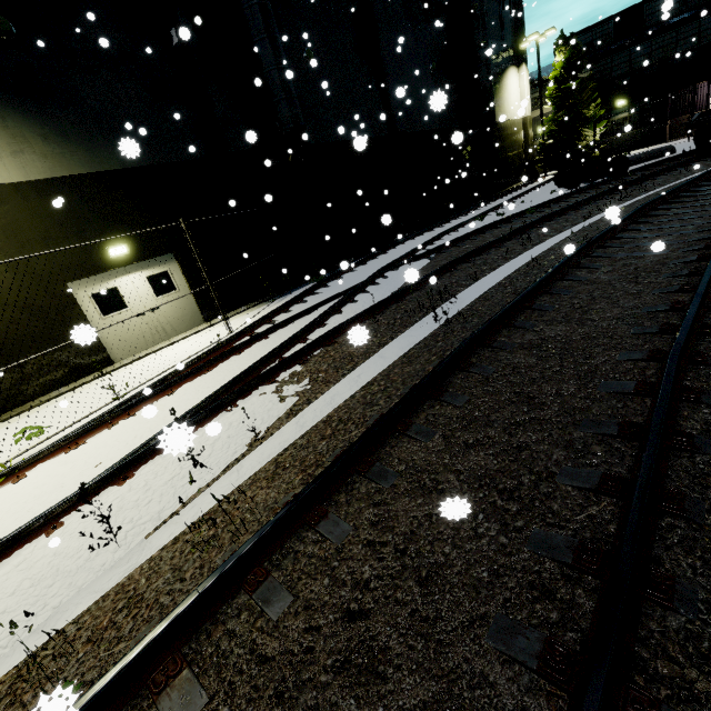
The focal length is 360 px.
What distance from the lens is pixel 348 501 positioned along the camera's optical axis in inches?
120

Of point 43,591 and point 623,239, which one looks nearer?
point 43,591

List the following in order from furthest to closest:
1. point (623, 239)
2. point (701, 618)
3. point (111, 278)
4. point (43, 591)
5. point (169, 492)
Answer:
1. point (111, 278)
2. point (623, 239)
3. point (169, 492)
4. point (43, 591)
5. point (701, 618)

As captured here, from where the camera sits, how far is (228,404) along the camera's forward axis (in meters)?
5.28

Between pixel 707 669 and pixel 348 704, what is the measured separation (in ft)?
5.43

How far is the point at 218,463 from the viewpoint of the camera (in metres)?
4.22

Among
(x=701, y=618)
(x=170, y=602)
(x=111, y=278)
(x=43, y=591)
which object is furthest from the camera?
(x=111, y=278)

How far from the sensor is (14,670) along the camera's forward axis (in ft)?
8.53

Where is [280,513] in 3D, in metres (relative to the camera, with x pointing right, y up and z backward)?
(-0.60, -1.26, -2.82)

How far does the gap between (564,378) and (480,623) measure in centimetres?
270

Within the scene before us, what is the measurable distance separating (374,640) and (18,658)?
2845 millimetres

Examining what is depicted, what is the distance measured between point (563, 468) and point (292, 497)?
2.22 m

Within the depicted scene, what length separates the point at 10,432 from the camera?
7684 mm

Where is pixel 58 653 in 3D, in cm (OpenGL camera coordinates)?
(-207, -207, -247)

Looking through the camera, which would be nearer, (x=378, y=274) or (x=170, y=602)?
(x=170, y=602)

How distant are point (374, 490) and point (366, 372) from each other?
263 centimetres

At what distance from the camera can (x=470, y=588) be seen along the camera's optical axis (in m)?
2.16

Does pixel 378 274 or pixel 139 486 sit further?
pixel 378 274

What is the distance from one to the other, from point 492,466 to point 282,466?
2.15 m

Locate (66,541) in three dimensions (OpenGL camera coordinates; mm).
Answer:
(-2881, -1852, -3539)

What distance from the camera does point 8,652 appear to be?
109 inches

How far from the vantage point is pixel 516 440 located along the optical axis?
10.4ft

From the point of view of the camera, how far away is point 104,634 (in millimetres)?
2578
